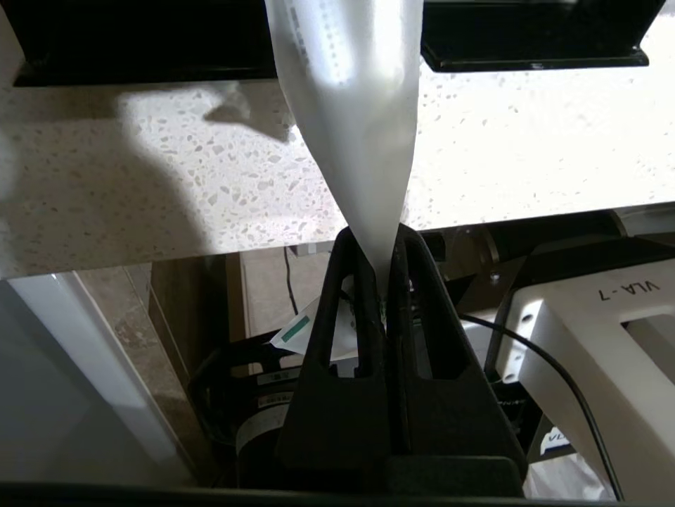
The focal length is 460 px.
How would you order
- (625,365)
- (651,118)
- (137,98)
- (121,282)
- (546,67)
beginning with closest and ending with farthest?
(546,67)
(137,98)
(651,118)
(625,365)
(121,282)

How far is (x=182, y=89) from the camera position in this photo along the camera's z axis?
0.627 feet

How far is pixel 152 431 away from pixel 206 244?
2.712ft

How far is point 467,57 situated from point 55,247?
0.221 metres

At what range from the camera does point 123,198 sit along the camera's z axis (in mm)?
226

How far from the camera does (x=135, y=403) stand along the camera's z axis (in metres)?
0.849

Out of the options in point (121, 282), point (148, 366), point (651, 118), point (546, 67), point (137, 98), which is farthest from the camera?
point (148, 366)

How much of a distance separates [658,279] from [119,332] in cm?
72.6

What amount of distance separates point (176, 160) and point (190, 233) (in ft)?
0.160

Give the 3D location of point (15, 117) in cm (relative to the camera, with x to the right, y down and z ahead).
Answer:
(-13.2, -5.5, 18.6)

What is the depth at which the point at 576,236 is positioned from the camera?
0.490m

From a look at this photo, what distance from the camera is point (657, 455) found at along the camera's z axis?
330mm

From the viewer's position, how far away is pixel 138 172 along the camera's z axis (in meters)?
0.217

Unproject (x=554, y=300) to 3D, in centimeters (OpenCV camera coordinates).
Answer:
(20.0, 4.3, 41.5)

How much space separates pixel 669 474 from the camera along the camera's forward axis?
12.72 inches

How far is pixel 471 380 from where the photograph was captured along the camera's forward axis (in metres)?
0.085

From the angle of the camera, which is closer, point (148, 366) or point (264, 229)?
point (264, 229)

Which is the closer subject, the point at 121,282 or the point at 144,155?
the point at 144,155

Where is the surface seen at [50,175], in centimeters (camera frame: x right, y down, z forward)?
(-13.1, -3.6, 20.9)

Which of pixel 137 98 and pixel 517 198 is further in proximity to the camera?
pixel 517 198

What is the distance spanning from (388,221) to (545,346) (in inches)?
14.96

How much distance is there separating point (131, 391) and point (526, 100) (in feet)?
2.689

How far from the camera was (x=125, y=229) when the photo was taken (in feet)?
0.791
